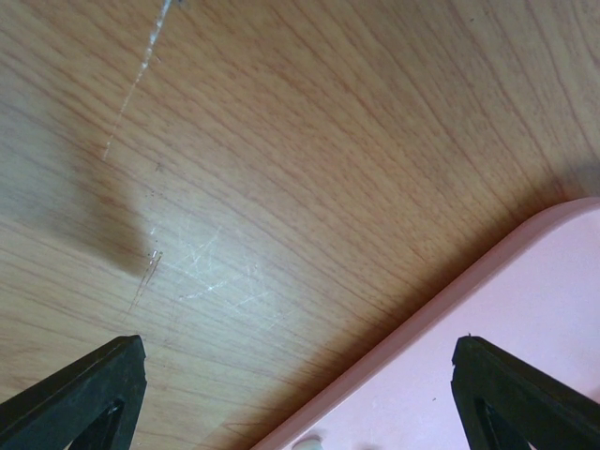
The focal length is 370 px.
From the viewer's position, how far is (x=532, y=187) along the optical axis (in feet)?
0.439

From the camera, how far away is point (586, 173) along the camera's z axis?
5.40 inches

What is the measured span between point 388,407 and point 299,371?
6.6cm

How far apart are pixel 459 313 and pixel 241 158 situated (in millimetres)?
121

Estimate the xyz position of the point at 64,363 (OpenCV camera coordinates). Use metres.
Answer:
(-0.076, 0.045, 0.119)

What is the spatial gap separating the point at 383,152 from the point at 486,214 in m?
0.054

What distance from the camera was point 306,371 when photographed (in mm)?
158

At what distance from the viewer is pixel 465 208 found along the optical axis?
0.130 metres

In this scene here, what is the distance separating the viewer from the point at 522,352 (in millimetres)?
198

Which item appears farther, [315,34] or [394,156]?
[394,156]

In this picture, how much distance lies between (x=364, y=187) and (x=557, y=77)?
0.220ft

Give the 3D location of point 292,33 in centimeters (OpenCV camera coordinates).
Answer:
(-0.1, -4.5, 8.4)

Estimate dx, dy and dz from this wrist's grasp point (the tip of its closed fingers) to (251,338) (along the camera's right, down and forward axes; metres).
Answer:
(-0.018, 0.008, 0.042)

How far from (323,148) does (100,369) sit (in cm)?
7.5

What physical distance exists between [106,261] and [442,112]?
106mm

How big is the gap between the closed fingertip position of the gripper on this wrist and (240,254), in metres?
0.037

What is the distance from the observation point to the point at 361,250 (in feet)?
0.419

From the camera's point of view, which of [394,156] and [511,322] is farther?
[511,322]

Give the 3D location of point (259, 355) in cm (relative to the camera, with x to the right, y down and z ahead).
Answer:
(-1.5, 5.1, 14.4)

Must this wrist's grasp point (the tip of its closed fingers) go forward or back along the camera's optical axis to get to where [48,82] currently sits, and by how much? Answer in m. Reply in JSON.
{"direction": "back", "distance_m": 0.019}

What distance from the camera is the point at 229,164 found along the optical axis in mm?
97

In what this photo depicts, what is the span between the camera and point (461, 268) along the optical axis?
148 millimetres

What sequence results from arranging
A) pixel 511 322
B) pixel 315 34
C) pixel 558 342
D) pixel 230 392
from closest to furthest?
pixel 315 34 → pixel 230 392 → pixel 511 322 → pixel 558 342

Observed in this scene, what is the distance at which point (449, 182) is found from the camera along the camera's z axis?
0.398ft

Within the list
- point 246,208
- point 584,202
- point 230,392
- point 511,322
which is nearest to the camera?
point 246,208

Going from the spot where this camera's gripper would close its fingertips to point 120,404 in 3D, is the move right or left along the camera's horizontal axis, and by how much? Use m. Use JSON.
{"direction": "left", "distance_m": 0.041}

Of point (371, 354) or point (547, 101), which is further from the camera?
point (371, 354)
